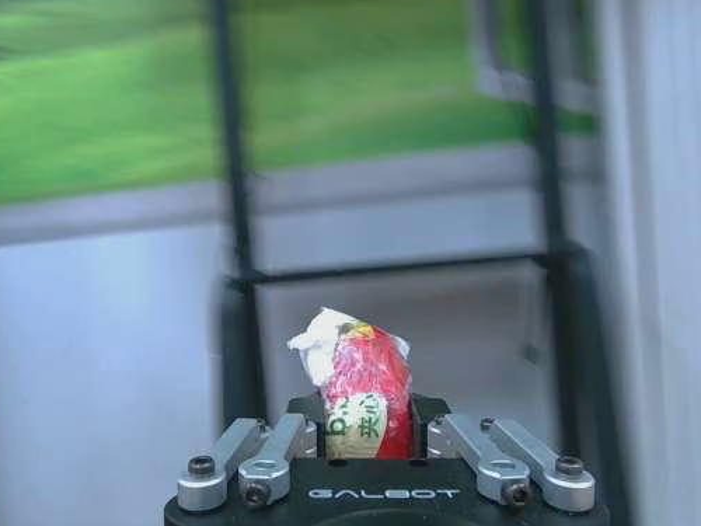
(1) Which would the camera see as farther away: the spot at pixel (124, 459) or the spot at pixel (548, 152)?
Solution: the spot at pixel (124, 459)
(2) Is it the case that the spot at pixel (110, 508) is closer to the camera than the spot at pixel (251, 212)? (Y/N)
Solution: N
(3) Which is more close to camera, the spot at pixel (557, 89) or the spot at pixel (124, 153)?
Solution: the spot at pixel (557, 89)
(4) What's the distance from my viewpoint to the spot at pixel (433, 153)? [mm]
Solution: 1027 millimeters
